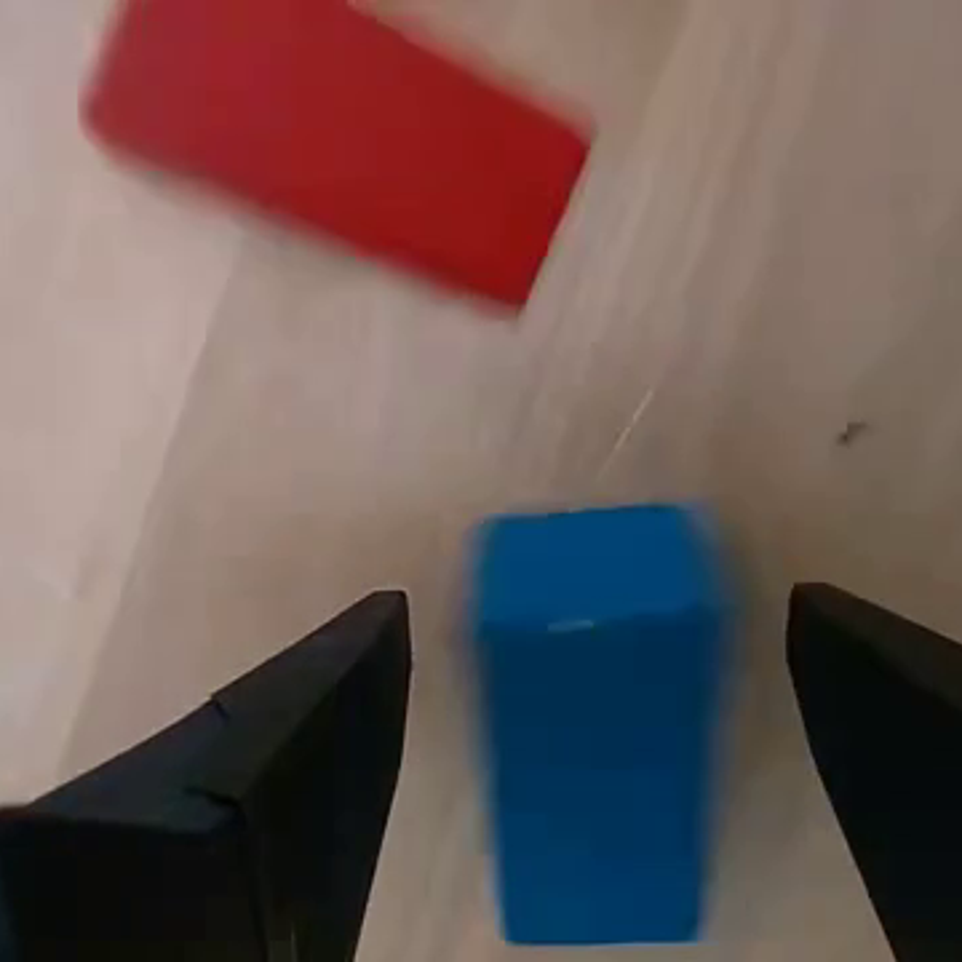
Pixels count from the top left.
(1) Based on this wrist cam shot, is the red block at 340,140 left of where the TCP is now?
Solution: yes
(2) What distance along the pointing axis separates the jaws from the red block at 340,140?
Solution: 21 mm
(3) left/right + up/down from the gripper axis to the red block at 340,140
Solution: left 32 mm / up 60 mm
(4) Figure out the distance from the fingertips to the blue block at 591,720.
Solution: 10 mm
